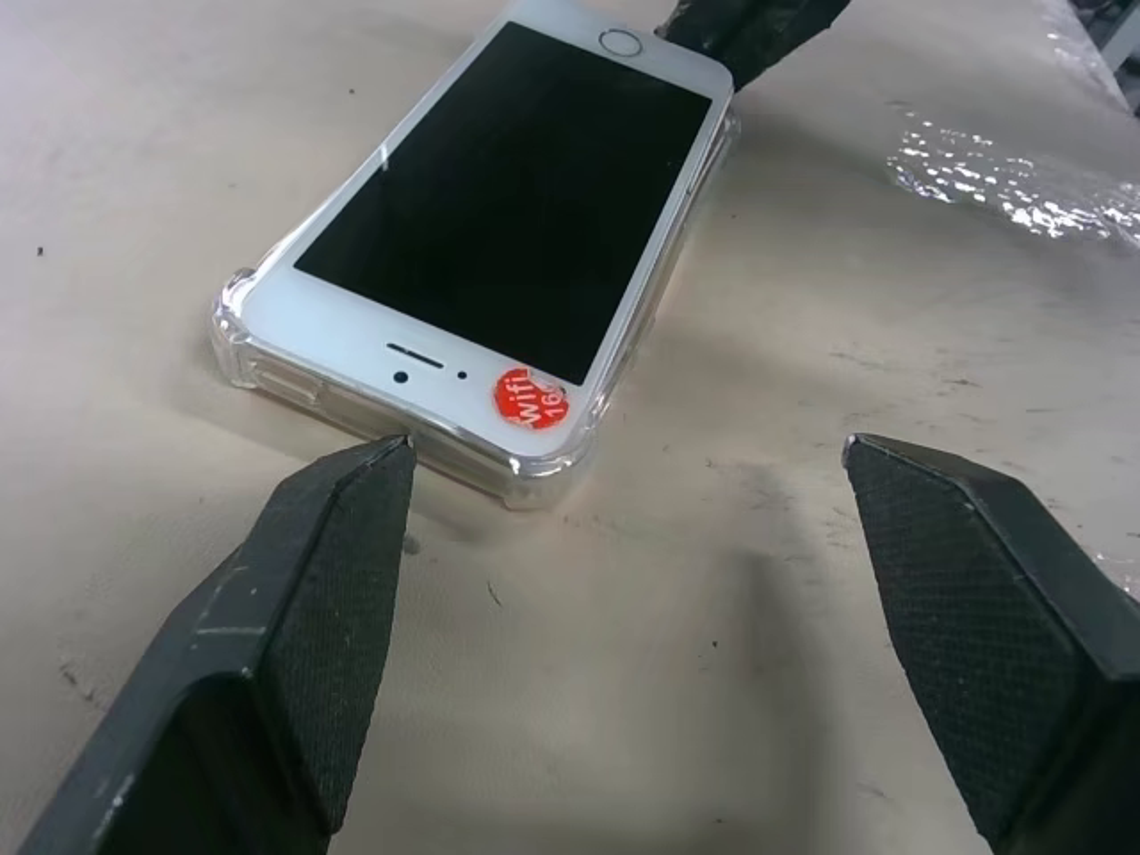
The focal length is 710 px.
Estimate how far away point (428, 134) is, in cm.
13.4
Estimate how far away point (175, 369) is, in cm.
11.1
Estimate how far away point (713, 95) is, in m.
0.156
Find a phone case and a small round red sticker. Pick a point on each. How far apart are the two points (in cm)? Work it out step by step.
Phone case: at (528, 481), depth ≈ 10.3 cm
Small round red sticker: at (528, 401), depth ≈ 10.6 cm
Offset across the image ≈ 1.2 cm
Depth offset = 10.6 − 10.3 = 0.3 cm
Straight-line distance = √(offset across the image² + depth offset²) = √(1.2² + 0.3²) = 1.2 cm
